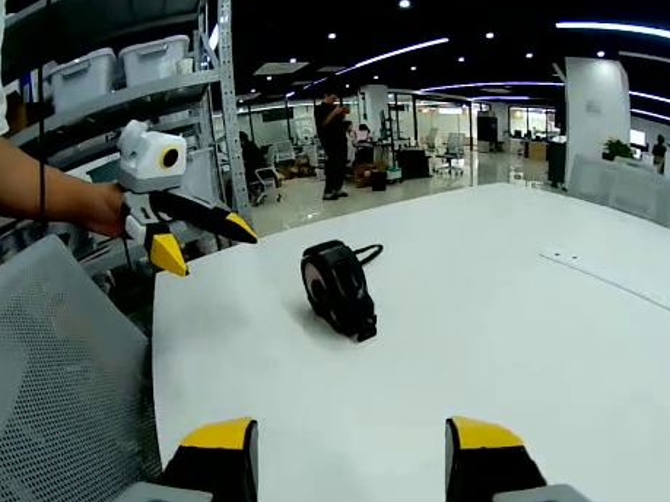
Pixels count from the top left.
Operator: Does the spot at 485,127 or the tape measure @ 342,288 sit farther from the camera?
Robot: The spot at 485,127.
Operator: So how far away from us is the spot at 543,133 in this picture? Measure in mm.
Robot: 4563 mm.
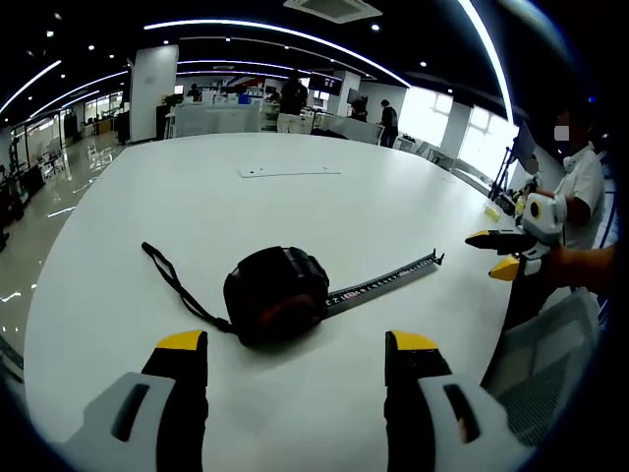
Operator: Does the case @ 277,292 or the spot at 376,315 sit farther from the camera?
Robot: The spot at 376,315.
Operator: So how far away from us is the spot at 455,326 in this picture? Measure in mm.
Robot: 211 mm.
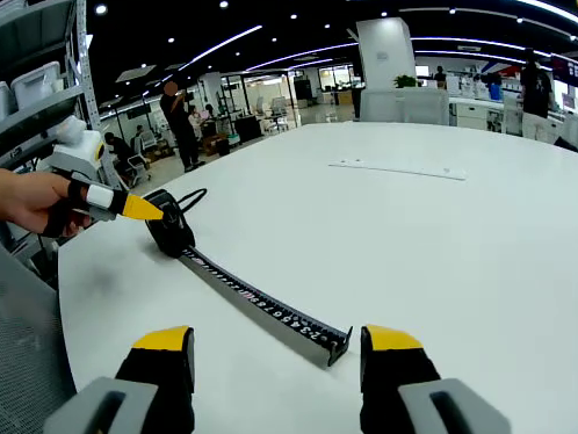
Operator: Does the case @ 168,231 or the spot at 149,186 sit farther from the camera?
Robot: The spot at 149,186.
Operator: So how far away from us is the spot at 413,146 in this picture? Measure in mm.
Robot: 575 mm.
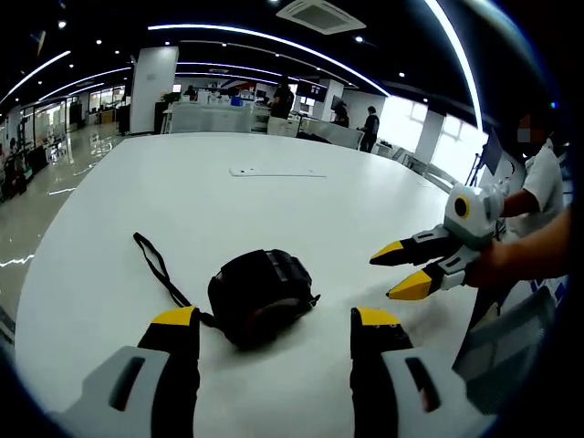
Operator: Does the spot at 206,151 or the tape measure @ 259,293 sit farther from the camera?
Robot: The spot at 206,151.
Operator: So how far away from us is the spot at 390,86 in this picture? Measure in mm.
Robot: 4285 mm.
